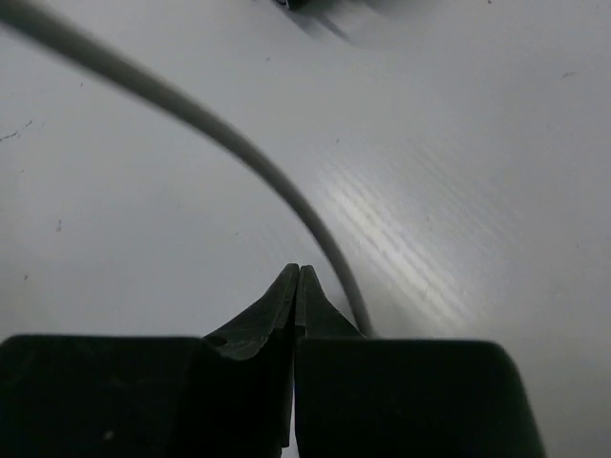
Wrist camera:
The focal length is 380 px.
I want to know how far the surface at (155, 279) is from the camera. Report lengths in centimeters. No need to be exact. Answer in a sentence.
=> I'd estimate 21 cm.
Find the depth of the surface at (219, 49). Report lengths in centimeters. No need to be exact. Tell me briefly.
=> Estimated at 25 cm.
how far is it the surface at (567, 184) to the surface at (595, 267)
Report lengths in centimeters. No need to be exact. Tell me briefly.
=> Around 3 cm, point to point.
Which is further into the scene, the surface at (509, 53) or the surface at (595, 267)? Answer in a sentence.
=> The surface at (509, 53) is further.
